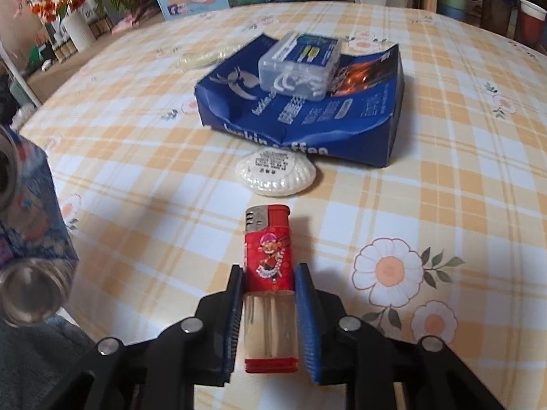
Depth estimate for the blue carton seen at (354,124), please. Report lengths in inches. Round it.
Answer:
6in
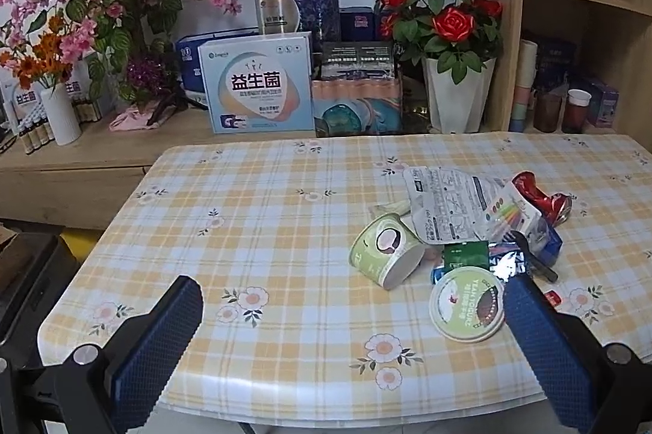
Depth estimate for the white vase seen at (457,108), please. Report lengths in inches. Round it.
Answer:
32in
